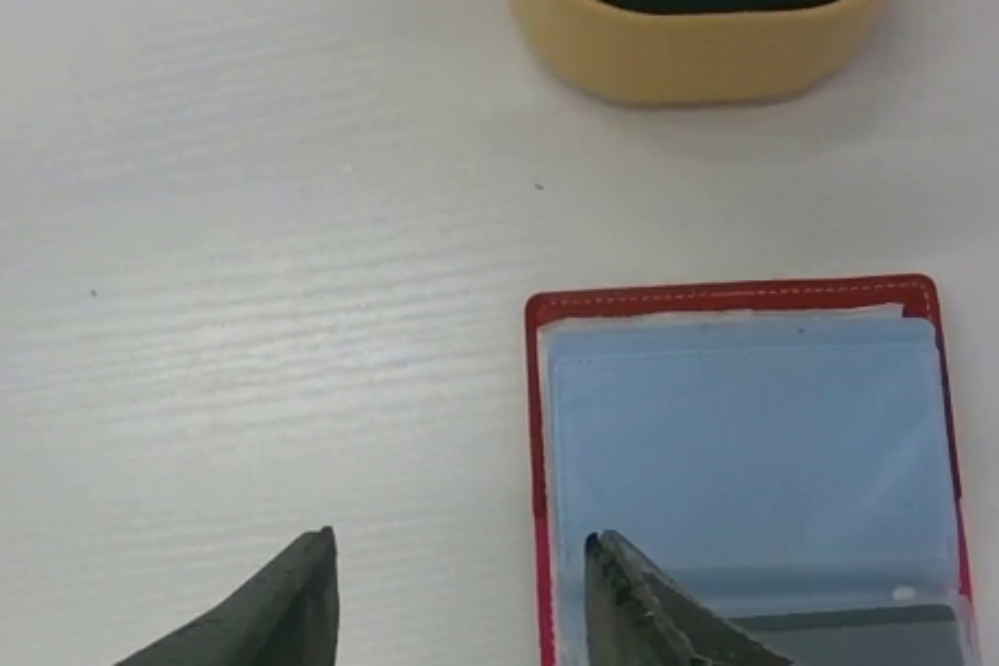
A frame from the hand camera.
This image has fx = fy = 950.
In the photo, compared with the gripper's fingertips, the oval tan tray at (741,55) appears higher.
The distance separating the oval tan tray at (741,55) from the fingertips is 5.9 inches.
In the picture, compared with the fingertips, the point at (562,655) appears lower.
